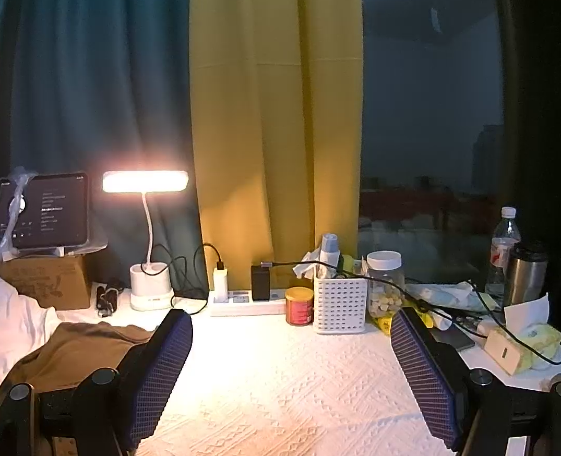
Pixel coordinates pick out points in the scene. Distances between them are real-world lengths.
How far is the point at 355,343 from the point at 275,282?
0.24m

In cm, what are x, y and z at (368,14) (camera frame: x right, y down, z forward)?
(22.2, -55.0, 67.3)

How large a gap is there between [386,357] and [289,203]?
1.205 ft

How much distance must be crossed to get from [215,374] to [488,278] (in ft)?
2.00

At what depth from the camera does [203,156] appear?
0.63 meters

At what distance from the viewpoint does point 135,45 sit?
548mm

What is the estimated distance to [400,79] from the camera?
0.75 m

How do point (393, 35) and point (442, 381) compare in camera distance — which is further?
point (393, 35)

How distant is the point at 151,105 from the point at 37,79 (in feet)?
1.14

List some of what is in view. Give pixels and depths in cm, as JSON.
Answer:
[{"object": "bench", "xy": [296, 406], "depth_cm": 41.3}, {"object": "basket", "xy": [340, 301], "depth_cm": 59.2}]

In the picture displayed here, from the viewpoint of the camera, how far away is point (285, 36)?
56.9 centimetres

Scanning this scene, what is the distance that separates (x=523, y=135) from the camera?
2.605ft

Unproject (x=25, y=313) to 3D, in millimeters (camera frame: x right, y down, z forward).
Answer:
(-527, 176, 492)

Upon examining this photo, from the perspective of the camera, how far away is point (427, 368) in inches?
3.15

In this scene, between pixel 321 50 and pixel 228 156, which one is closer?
pixel 321 50

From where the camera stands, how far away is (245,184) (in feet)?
2.12

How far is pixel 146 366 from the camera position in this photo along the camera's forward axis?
79 millimetres
